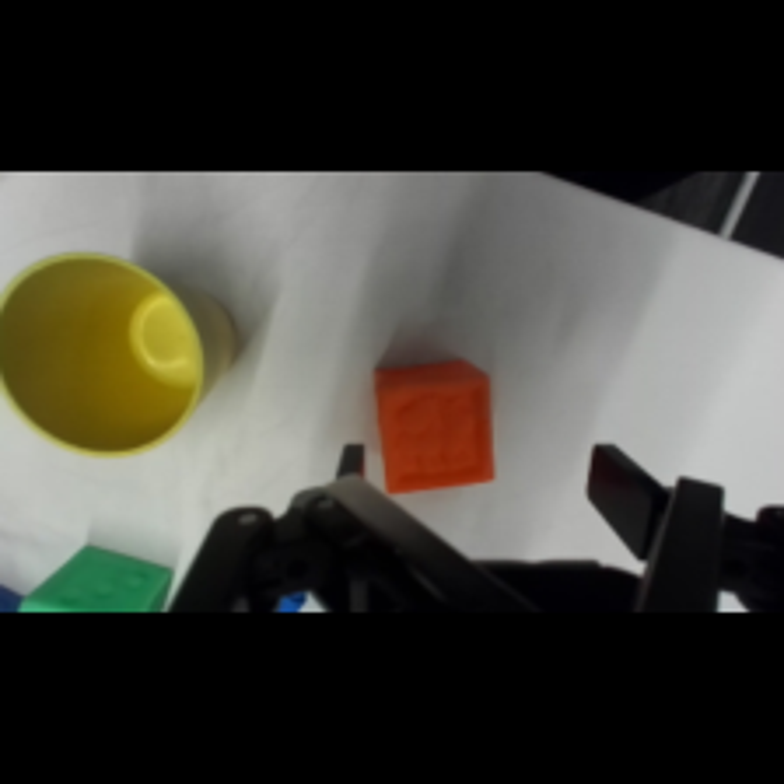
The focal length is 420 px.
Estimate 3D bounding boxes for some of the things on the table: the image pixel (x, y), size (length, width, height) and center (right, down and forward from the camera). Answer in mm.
1. orange block: [432, 421], [58, 54, 52], [20, 15, 229] mm

